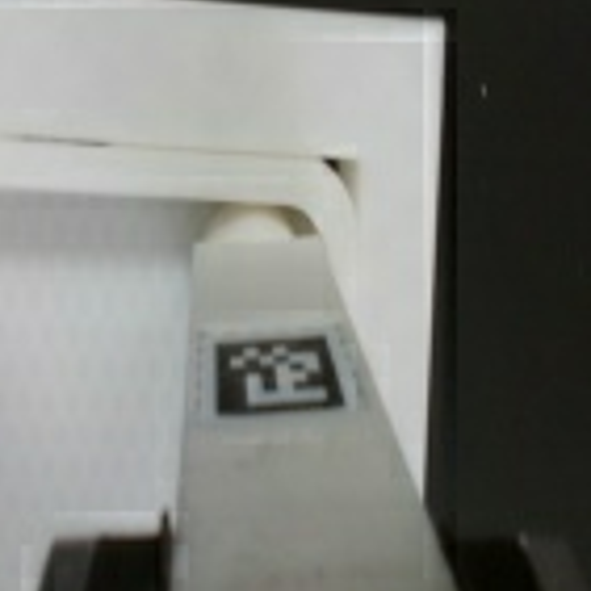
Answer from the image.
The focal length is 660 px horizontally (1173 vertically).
Which of the surface at (308, 169) and the surface at (467, 190) is the camera farther from?
=> surface at (467, 190)
Looking at this photo, what's the depth of the surface at (98, 425) in meters? Just the number.
=> 0.192
Tell me the distance between the camera and the surface at (530, 274). I need it in meters. Just the number.
=> 0.206
Is the surface at (111, 358) at less than 0.5 m from the camera? (yes/no)
=> Yes
At what distance from the camera does the surface at (132, 438) appear in meters? Just the number.
=> 0.194
